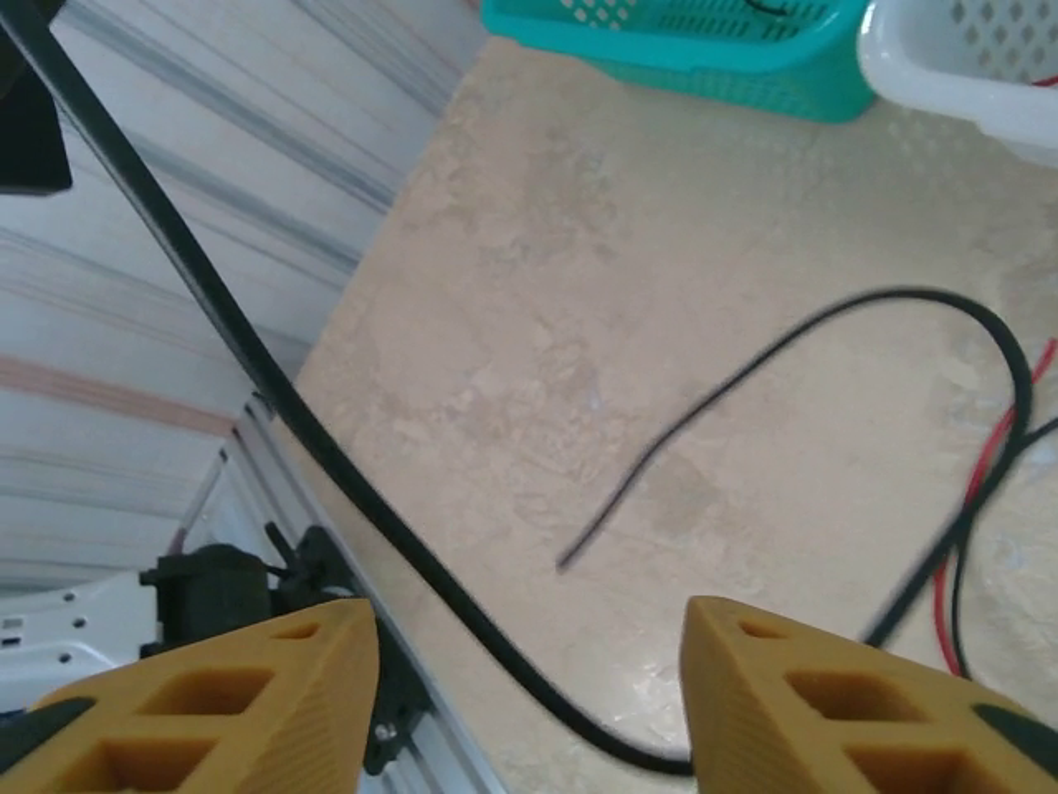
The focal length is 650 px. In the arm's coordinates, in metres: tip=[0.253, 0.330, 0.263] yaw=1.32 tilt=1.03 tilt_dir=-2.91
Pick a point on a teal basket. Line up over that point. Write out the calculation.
Teal basket: pixel (724, 50)
Going straight down, the gripper lands at: (892, 652)
Gap right in the picture ≈ 0.002 m
Gap up in the picture ≈ 0.243 m
Picture right, in the arm's axes = (cos(yaw), sin(yaw)) = (cos(1.32), sin(1.32)) = (0.248, 0.969)
Picture up, in the arm's axes = (-sin(yaw), cos(yaw)) = (-0.969, 0.248)
Move = gap right * picture right + gap up * picture up = 0.002 * (0.248, 0.969) + 0.243 * (-0.969, 0.248) = (-0.235, 0.062) m
New position = tip + move = (0.253, 0.330) + (-0.235, 0.062) = (0.018, 0.392) m
Length of the move = sqrt((-0.235)^2 + 0.062^2) = 0.243 m
Lined up before moving (within 0.02 m)? 0.243 >= 0.02, so no
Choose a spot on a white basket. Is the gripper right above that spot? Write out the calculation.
White basket: pixel (964, 58)
Going straight down, the gripper lands at: (892, 652)
Gap right in the picture ≈ 0.082 m
Gap up in the picture ≈ 0.221 m
Picture right, in the arm's axes = (cos(yaw), sin(yaw)) = (cos(1.32), sin(1.32)) = (0.248, 0.969)
Picture up, in the arm's axes = (-sin(yaw), cos(yaw)) = (-0.969, 0.248)
Move = gap right * picture right + gap up * picture up = 0.082 * (0.248, 0.969) + 0.221 * (-0.969, 0.248) = (-0.194, 0.134) m
New position = tip + move = (0.253, 0.330) + (-0.194, 0.134) = (0.059, 0.464) m
Length of the move = sqrt((-0.194)^2 + 0.134^2) = 0.236 m
Lined up (within 0.02 m)? 0.236 >= 0.02, so no
